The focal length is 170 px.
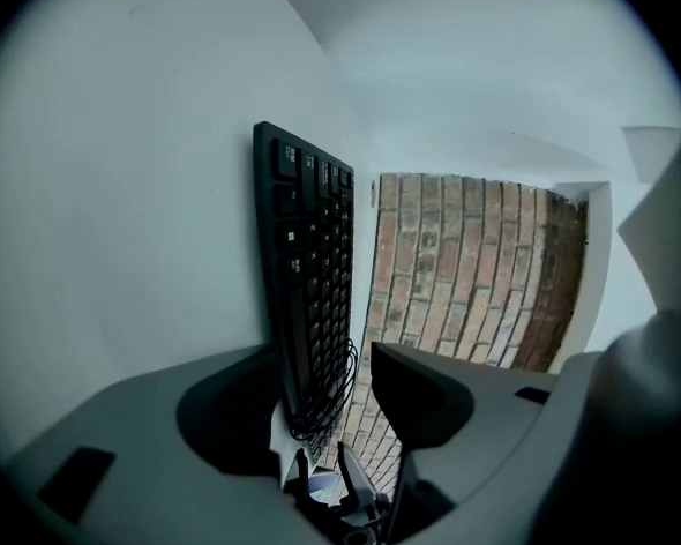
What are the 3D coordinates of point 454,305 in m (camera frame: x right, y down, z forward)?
(0.313, 0.093, 0.435)

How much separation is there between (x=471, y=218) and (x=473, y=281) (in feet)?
0.53

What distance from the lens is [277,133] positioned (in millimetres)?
77

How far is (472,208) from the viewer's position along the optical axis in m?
0.38

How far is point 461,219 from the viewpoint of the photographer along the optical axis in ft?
1.28

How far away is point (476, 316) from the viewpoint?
0.42 meters

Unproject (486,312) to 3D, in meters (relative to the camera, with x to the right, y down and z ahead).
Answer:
(0.408, 0.115, 0.408)

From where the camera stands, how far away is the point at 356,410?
1.987 feet

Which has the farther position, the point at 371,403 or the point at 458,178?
the point at 371,403

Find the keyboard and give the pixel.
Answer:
(306, 256)

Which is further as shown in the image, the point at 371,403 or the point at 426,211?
the point at 371,403

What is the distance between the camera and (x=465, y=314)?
1.405 ft

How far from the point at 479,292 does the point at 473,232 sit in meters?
0.16

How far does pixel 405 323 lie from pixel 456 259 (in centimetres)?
22.8

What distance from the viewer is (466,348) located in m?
0.44

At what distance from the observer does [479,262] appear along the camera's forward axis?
39.4 centimetres

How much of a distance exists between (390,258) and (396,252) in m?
0.02
